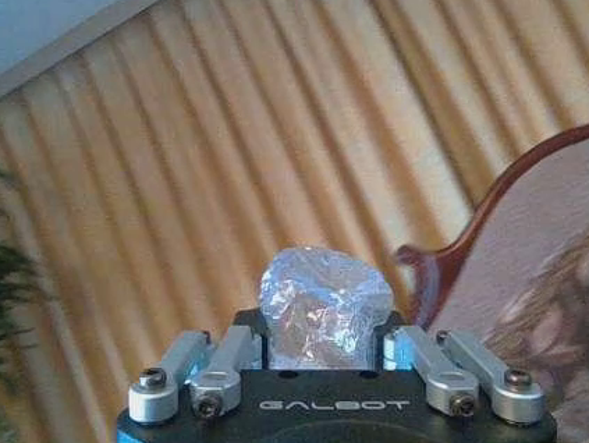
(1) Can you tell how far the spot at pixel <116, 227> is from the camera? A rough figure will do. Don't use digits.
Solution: Two hundred forty-four centimetres.
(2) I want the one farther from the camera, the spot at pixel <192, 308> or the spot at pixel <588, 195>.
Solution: The spot at pixel <192, 308>.
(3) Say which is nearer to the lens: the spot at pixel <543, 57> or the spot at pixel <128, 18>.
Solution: The spot at pixel <543, 57>.
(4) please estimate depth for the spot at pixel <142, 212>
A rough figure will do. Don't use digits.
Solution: Two hundred forty centimetres.
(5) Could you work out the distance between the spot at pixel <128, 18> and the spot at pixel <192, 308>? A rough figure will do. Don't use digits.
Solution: One hundred thirty-one centimetres.
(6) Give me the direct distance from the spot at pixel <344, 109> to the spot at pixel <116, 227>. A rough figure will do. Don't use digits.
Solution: One hundred fourteen centimetres.
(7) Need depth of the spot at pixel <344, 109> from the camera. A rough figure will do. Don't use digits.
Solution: Two hundred sixteen centimetres.
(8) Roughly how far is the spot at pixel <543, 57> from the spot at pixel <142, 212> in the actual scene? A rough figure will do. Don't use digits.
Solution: One hundred seventy-five centimetres.
